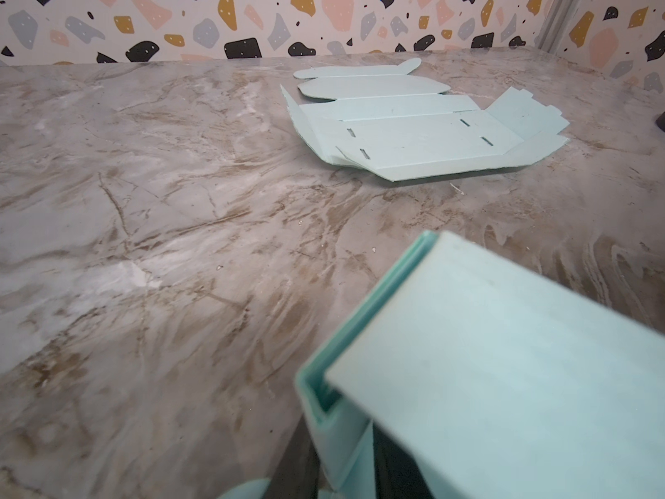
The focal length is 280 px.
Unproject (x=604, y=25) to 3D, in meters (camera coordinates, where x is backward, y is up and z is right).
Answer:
(-0.552, 0.415, 0.541)

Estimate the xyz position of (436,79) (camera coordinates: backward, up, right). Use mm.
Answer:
(-447, 250, 166)

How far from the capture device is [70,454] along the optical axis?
4.60 inches

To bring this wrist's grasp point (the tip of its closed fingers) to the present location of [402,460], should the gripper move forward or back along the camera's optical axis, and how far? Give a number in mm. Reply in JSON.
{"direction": "back", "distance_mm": 28}

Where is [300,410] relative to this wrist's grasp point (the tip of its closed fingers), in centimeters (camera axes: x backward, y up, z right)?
(-3.6, -1.5, -1.8)

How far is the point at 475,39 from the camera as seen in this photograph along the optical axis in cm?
60.0

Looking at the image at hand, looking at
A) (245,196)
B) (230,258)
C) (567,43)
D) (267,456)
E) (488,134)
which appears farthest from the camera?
(567,43)

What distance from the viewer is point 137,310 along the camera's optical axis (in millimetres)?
162

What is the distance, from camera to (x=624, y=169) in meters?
0.28

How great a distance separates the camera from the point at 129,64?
0.43 m

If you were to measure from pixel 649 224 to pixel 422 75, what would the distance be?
0.35 metres

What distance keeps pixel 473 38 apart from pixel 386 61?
0.838 feet

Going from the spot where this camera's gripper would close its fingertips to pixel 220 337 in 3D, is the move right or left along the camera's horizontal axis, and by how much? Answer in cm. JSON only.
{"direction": "left", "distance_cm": 6.3}

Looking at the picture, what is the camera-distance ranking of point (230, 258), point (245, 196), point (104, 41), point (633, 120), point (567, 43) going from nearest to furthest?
point (230, 258)
point (245, 196)
point (633, 120)
point (104, 41)
point (567, 43)

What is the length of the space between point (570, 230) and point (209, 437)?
27.7 centimetres

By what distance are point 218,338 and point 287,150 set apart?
0.19 m

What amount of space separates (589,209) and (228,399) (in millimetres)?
308

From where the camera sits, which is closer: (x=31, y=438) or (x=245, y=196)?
(x=31, y=438)

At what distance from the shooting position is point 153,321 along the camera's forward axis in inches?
6.21

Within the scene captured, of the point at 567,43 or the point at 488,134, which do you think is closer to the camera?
the point at 488,134

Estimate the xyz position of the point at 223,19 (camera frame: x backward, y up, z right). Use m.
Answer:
(-0.461, 0.333, -0.167)

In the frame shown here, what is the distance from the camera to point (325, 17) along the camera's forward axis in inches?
19.66

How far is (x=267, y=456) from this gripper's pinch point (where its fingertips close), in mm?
48

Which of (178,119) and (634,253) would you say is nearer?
(634,253)

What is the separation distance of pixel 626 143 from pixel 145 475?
1.684 feet

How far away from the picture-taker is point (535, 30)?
0.63 meters

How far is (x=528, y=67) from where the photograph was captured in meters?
0.51
